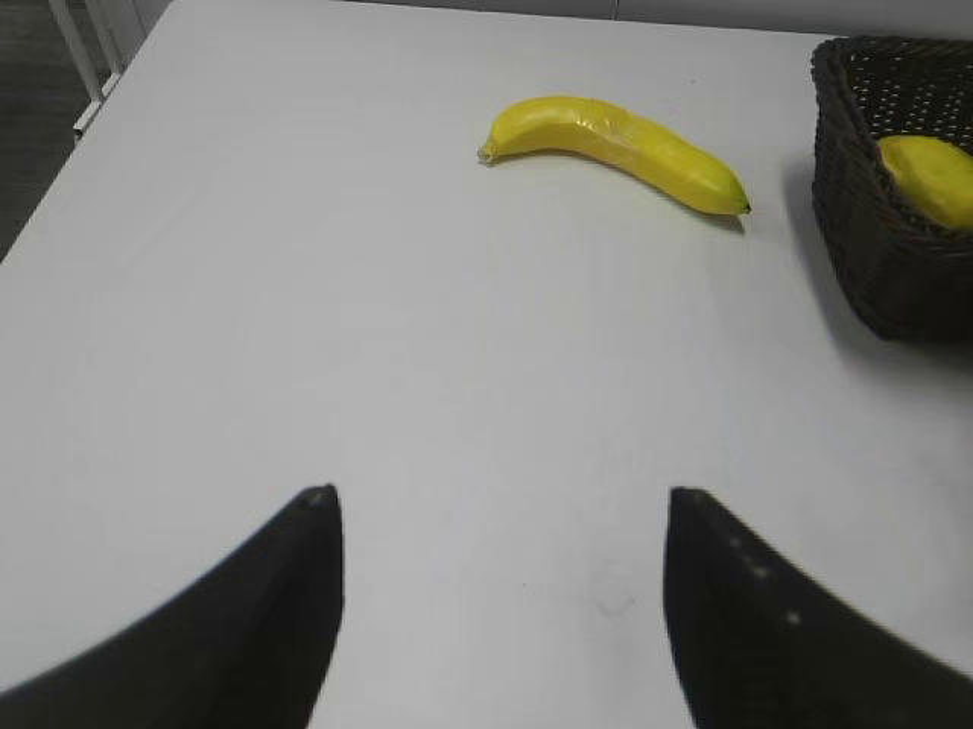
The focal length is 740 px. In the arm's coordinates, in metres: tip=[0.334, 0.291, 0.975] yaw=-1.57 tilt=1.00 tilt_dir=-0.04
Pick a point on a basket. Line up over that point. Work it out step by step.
Basket: at (903, 266)
Spot straight below the gripper: below the picture
Gap right in the picture ≈ 0.208 m
Gap up in the picture ≈ 0.207 m
Picture right, in the arm's axes = (cos(yaw), sin(yaw)) = (cos(-1.57), sin(-1.57)) = (0.001, -1.000)
Picture up, in the arm's axes = (-sin(yaw), cos(yaw)) = (1.000, 0.001)
Move = gap right × picture right + gap up × picture up = 0.208 × (0.001, -1.000) + 0.207 × (1.000, 0.001) = (0.207, -0.208) m
Goal = tip + move = (0.334, 0.291) + (0.207, -0.208) = (0.541, 0.083) m
Distance to move = √(0.207² + (-0.208)²) = 0.293 m
Lined up before moving (within 0.02 m)? 0.293 ≥ 0.02, so no
